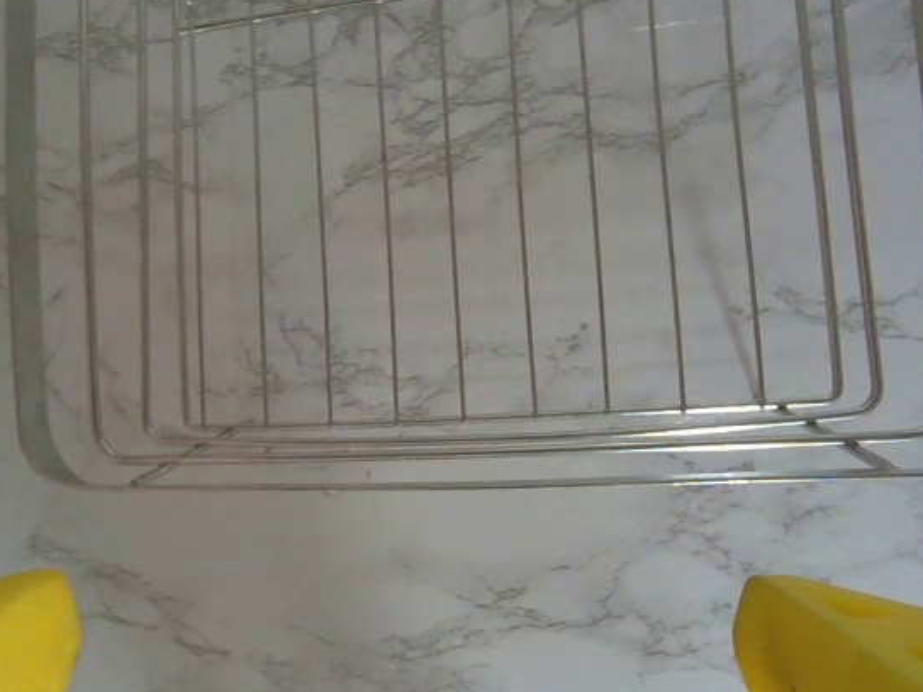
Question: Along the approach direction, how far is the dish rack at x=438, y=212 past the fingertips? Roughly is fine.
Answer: About 0.25 meters

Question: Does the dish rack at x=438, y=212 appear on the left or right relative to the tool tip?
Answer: Right

